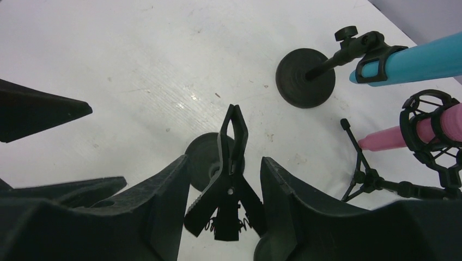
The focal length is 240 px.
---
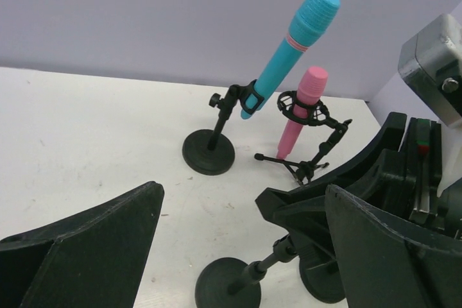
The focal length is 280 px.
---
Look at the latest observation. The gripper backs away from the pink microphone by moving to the left.
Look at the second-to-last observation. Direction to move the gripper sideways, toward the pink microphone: right.
